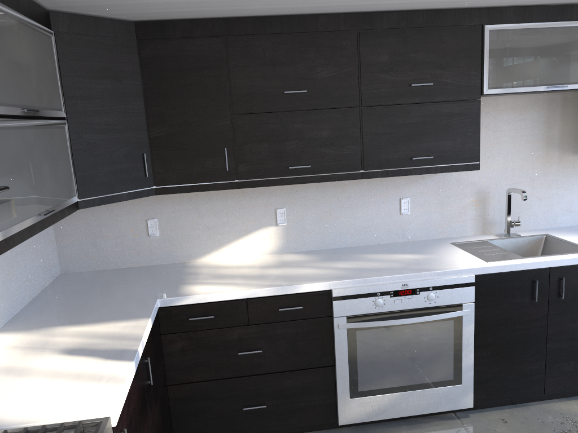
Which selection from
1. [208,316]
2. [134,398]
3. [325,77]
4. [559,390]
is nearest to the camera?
[134,398]

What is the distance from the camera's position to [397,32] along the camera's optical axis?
276cm

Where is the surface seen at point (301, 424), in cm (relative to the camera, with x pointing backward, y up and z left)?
(-277, -111, -7)

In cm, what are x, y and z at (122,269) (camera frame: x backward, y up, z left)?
(-312, -28, 104)

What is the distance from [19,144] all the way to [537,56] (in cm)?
271

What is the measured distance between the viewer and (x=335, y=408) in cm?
278

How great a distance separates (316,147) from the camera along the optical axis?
9.26ft

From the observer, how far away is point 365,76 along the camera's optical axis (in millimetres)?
2780

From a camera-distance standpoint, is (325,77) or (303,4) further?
(325,77)

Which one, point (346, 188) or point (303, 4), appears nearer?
point (303, 4)

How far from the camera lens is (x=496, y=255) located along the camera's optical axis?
2918mm

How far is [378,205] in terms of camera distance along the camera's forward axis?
328 centimetres

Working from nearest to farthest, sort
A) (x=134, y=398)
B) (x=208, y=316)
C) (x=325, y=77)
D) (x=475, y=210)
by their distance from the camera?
(x=134, y=398) < (x=208, y=316) < (x=325, y=77) < (x=475, y=210)

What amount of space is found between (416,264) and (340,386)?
80cm

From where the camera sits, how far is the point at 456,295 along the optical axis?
2708 millimetres

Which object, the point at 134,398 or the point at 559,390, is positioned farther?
the point at 559,390

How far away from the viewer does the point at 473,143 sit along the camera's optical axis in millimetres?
2933

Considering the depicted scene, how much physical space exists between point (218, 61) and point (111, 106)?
23.8 inches

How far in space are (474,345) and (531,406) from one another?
21.9 inches

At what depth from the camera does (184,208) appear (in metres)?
3.12

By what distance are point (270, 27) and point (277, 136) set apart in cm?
57

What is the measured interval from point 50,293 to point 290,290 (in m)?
1.31

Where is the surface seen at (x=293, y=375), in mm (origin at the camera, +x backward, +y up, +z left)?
(-2707, -818, -26)
